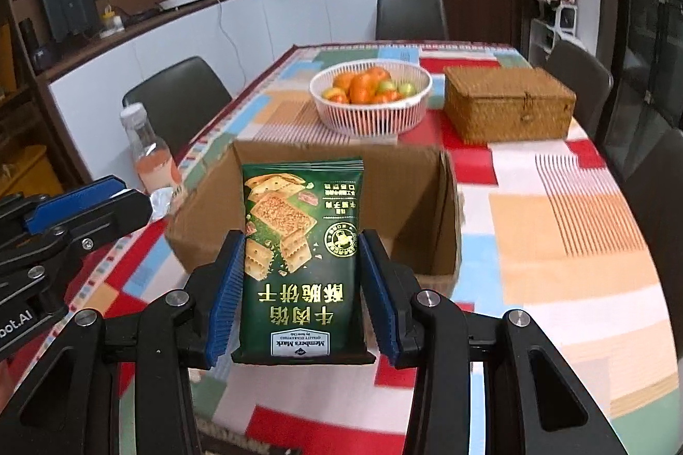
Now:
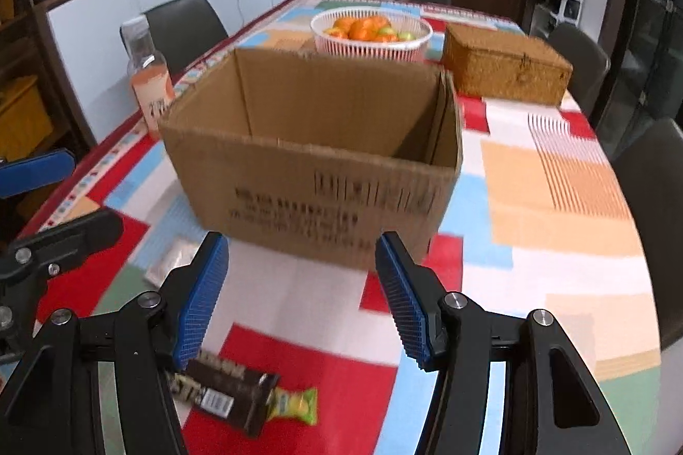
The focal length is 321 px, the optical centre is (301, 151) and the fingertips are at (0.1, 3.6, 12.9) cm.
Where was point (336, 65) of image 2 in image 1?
[334, 154]
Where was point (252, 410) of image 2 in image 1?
out of view
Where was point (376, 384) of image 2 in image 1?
[392, 451]
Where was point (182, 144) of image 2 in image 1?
[190, 255]
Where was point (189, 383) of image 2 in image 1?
out of view
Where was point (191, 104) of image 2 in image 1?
[195, 209]
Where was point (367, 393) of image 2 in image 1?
out of view
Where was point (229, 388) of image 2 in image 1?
out of view
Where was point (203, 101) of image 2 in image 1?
[206, 203]
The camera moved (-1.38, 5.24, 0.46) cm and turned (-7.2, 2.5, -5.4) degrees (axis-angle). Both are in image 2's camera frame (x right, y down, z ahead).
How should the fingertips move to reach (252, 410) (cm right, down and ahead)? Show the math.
Same point in image 1: out of view, so can't triangulate
Depth ≈ 18.4 cm
Right of the camera ≈ -3.8 cm
Down from the camera ≈ 19.9 cm
From the fingertips = (right, down, depth) - fingertips = (-3.8, 19.9, 18.4) - (0.1, 3.6, 12.9) = (-3.9, 16.3, 5.5) cm
Is that point where the fingertips would close? no
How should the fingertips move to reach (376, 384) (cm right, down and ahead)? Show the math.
Same point in image 1: (392, 451)
Lens distortion: too large to triangulate
Depth ≈ 20.6 cm
Right of the camera ≈ 6.1 cm
Down from the camera ≈ 19.0 cm
From the fingertips = (right, down, depth) - fingertips = (6.1, 19.0, 20.6) - (0.1, 3.6, 12.9) = (6.0, 15.4, 7.7) cm
Is that point where the fingertips would close? no
